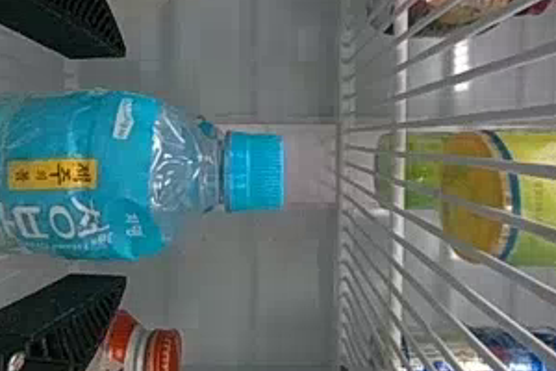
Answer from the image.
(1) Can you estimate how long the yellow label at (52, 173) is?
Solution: about 1.1 in
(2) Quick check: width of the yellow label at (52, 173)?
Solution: about 0.4 in
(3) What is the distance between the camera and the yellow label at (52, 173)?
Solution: about 5.2 in
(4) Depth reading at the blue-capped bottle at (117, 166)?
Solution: about 5.2 in
